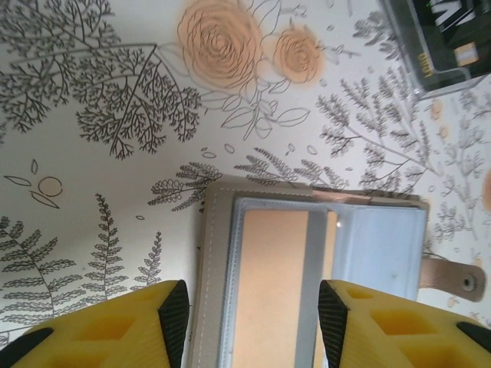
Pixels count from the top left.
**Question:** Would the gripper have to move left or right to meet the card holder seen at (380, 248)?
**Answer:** right

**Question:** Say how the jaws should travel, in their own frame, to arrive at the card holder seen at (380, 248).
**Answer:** Right by 7.6 cm; down by 3.9 cm; forward by 7.2 cm

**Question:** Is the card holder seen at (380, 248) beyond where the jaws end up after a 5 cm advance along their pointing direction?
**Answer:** Yes

